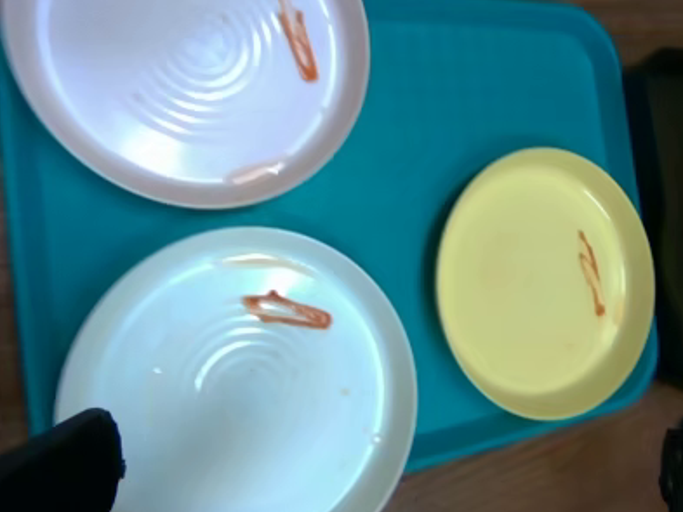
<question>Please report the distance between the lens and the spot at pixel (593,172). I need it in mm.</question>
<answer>Roughly 403 millimetres.</answer>
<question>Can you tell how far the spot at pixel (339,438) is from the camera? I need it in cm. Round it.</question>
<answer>Around 33 centimetres.</answer>
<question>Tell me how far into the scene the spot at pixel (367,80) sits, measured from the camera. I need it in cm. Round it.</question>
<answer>That's 34 centimetres.</answer>
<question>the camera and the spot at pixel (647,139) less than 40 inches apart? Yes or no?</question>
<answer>Yes.</answer>
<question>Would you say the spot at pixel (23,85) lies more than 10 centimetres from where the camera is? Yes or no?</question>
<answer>Yes.</answer>
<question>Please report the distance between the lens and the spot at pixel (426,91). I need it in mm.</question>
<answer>Estimated at 379 millimetres.</answer>
